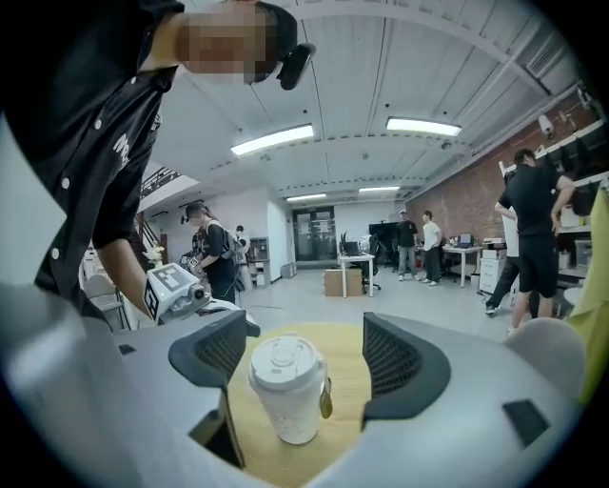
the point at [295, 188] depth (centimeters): 480.1
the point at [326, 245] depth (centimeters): 521.5
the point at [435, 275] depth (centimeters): 222.6
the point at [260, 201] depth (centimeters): 388.0
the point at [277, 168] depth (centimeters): 353.8
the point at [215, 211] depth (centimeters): 407.6
